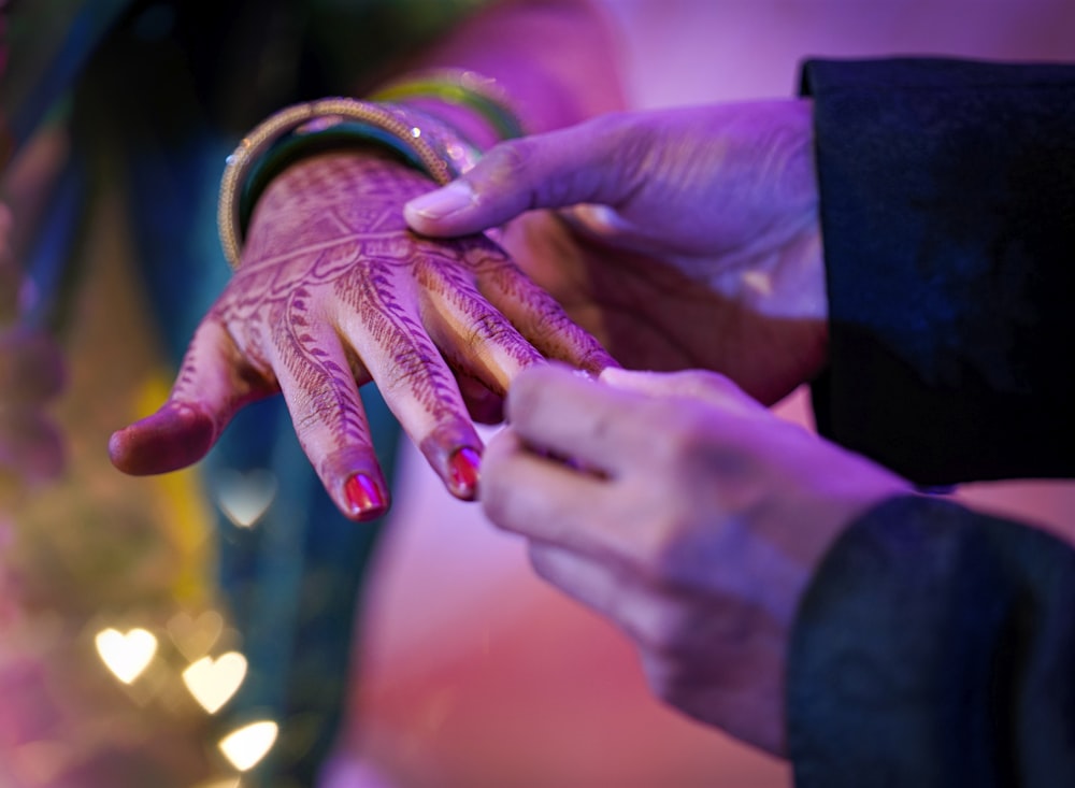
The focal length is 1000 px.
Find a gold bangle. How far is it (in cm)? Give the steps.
Location: (363, 126)
Edges: (221, 177), (443, 124)
Size in the image = √((443 − 221)² + (177 − 124)²) = 228 px
True size ≈ 6.5 cm
Depth = focal length × true size ÷ size in the image = 1000 × 6.5 ÷ 228 = 28.5 cm
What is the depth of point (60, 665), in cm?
40.2
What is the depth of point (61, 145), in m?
0.38
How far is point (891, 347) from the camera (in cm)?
27.3
